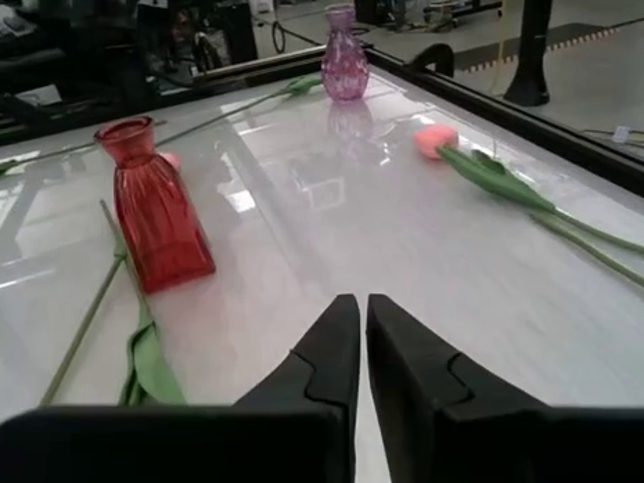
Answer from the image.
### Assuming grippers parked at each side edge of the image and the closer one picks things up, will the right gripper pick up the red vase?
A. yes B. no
B

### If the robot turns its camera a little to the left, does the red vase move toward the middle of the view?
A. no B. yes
B

